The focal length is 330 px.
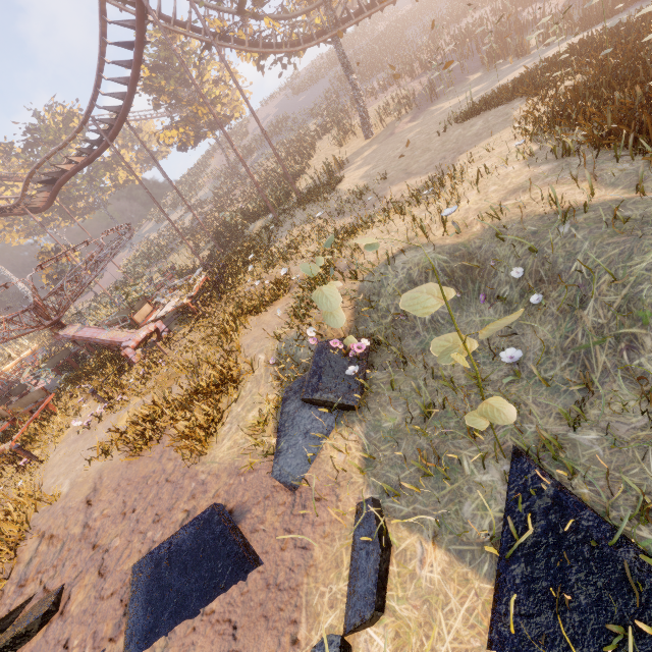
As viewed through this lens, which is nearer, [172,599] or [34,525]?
[172,599]

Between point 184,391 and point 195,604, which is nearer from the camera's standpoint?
point 195,604

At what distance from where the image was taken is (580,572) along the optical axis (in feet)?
7.20

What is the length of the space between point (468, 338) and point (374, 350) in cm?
283

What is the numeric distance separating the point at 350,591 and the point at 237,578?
140 centimetres

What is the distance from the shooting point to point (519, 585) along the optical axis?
7.58ft

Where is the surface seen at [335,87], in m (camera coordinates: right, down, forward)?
(1.34, -32.95, 44.97)

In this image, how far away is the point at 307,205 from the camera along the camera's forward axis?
52.4 ft

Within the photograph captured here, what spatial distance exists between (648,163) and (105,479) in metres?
9.78

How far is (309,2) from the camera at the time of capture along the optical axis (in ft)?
81.0

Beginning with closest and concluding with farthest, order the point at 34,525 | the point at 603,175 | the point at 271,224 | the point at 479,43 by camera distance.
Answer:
the point at 603,175 → the point at 34,525 → the point at 271,224 → the point at 479,43

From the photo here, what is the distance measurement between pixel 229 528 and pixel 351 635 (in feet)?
6.44

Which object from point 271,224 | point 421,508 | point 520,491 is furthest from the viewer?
point 271,224

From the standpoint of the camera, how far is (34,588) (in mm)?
5094

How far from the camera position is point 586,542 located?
226 centimetres

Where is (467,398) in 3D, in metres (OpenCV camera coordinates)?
(1.67, 0.86, 3.85)

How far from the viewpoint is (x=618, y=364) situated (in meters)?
3.06

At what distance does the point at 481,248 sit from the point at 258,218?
1930 cm

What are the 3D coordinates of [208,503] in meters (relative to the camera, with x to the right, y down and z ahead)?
(-1.67, 2.53, 4.64)

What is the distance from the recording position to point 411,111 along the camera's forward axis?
22703 millimetres

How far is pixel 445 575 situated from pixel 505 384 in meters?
2.07

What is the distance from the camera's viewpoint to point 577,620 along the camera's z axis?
207cm

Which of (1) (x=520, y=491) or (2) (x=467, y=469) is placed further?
(2) (x=467, y=469)
